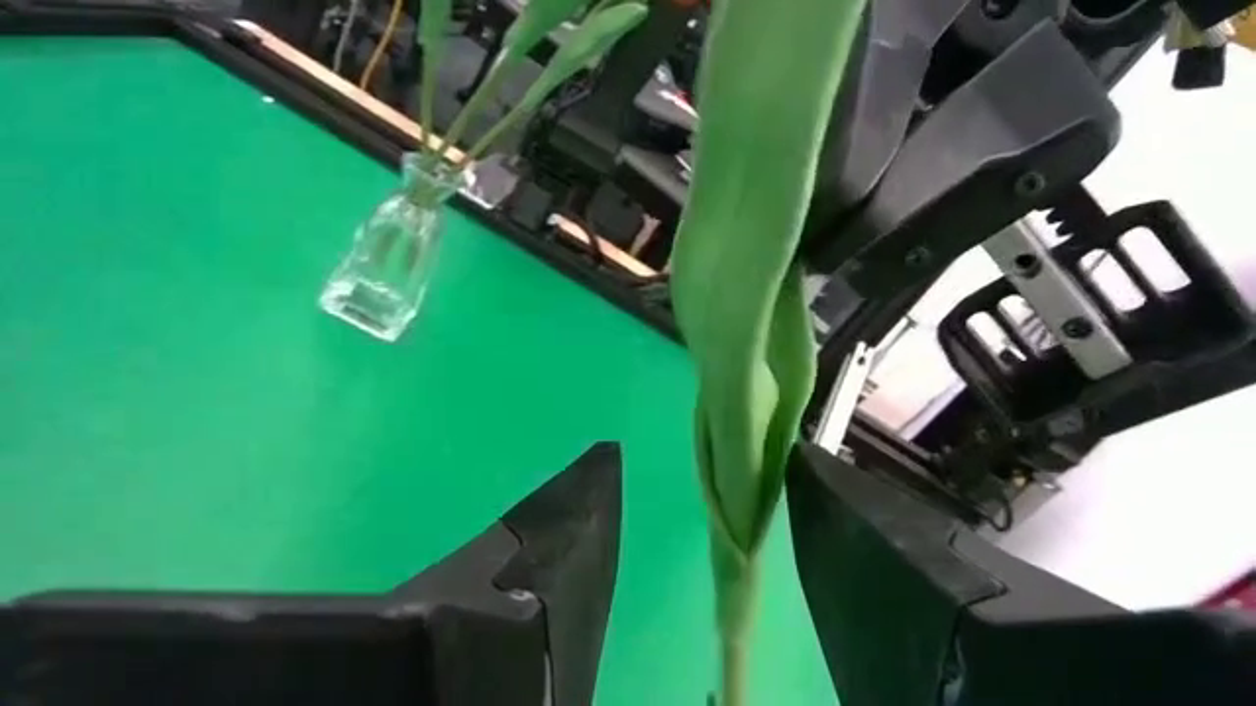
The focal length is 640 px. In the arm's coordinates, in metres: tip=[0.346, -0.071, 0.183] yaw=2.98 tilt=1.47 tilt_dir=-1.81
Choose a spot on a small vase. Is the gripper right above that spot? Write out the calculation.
Small vase: pixel (377, 285)
Spot straight below the gripper: (692, 470)
Gap right in the image: about -0.103 m
Gap up in the image: about 0.292 m
Image right, in the arm's axes = (cos(yaw), sin(yaw)) = (cos(2.98), sin(2.98)) = (-0.987, 0.161)
Image up, in the arm's axes = (-sin(yaw), cos(yaw)) = (-0.161, -0.987)
Move = gap right * image right + gap up * image up = -0.103 * (-0.987, 0.161) + 0.292 * (-0.161, -0.987) = (0.055, -0.305) m
New position = tip + move = (0.346, -0.071) + (0.055, -0.305) = (0.401, -0.376) m
Length of the move = sqrt(0.055^2 + (-0.305)^2) = 0.310 m
Lined up (within 0.02 m)? 0.310 >= 0.02, so no
